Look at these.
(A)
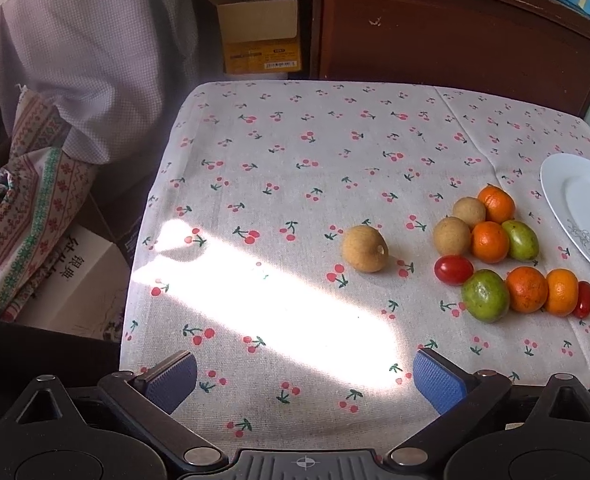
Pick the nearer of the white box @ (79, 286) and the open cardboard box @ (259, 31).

The white box.

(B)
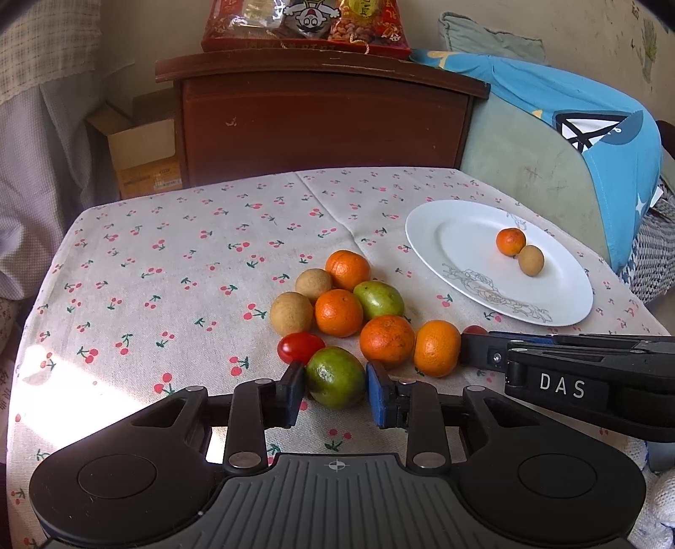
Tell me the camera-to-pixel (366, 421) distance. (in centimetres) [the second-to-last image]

15.8 centimetres.

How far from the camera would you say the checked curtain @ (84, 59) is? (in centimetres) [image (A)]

38.6 centimetres.

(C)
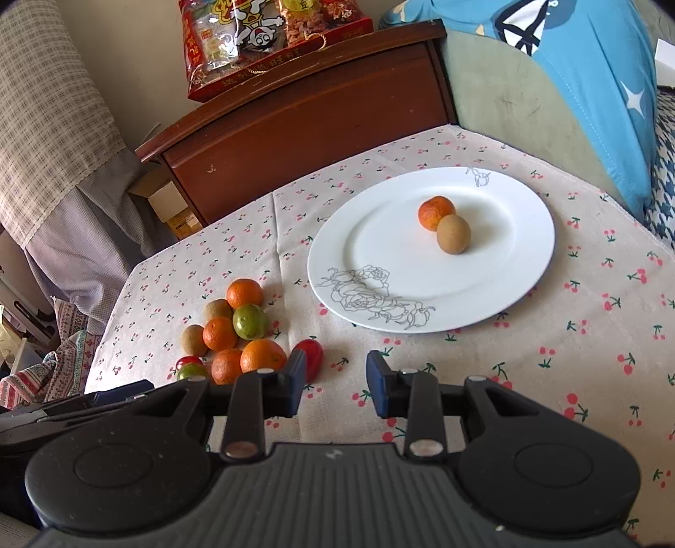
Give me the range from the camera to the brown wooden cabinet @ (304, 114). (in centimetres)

39.5 centimetres.

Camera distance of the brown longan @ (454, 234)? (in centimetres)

20.9 centimetres.

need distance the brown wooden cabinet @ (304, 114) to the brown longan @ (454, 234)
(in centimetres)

30.4 centimetres.

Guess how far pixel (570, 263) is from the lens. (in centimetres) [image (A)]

22.6 centimetres.

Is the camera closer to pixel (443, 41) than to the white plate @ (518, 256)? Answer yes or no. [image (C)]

No.

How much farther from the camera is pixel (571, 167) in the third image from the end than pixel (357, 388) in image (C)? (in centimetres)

11.6 centimetres.

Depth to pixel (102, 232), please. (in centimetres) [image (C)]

50.2 centimetres.

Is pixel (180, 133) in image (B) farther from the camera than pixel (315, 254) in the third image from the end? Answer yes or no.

Yes.

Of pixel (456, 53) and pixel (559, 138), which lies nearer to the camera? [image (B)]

Pixel (559, 138).

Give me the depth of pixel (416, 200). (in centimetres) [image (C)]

28.9 centimetres.

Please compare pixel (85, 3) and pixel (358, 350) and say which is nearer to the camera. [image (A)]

Pixel (358, 350).

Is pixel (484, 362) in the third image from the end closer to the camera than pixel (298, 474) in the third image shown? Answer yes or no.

No.

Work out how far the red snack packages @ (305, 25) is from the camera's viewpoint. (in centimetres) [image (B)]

41.4 centimetres.

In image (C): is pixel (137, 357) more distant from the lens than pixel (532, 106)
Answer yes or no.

Yes.

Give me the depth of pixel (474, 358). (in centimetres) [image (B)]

16.0 centimetres.

